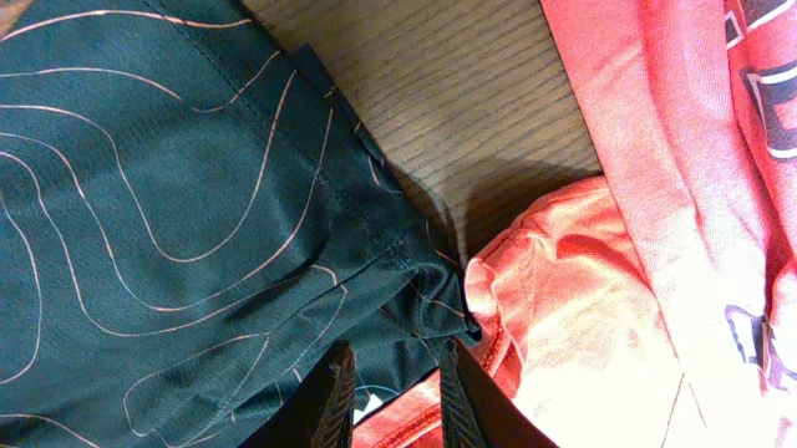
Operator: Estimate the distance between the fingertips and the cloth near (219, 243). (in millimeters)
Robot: 90mm.
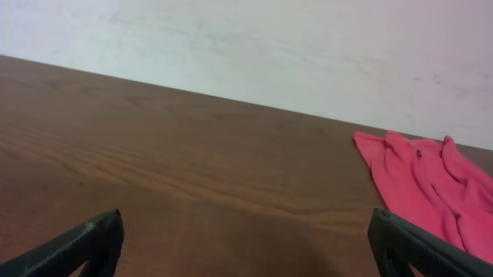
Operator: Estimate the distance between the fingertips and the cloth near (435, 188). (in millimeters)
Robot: 422mm.
